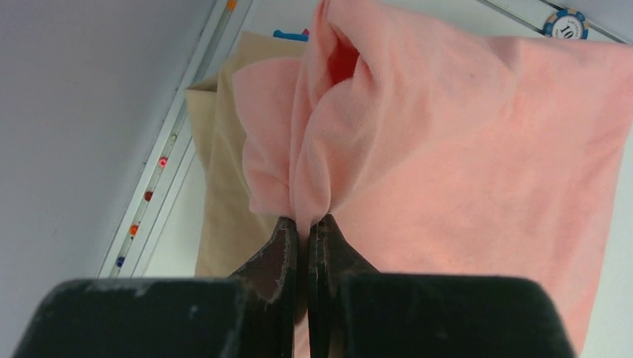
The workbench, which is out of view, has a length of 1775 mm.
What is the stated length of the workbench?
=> 1775 mm
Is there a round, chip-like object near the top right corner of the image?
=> Yes
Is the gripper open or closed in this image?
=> Closed, pinching cloth
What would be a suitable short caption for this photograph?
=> Gripper handling folded fabric
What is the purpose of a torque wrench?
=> A torque wrench is used to tighten fasteners to a specified torque.
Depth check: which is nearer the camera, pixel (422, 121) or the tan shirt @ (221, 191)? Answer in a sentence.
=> Pixel (422, 121) is in front.
